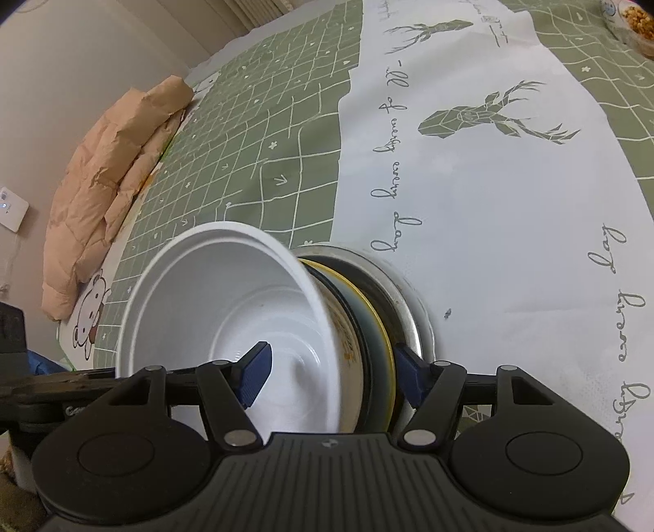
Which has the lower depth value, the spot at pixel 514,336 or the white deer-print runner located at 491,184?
The spot at pixel 514,336
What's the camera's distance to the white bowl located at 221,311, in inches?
6 inches
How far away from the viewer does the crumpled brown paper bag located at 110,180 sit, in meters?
0.61 meters
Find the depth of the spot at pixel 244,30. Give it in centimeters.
158 centimeters
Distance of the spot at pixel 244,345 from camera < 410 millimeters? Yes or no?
Yes
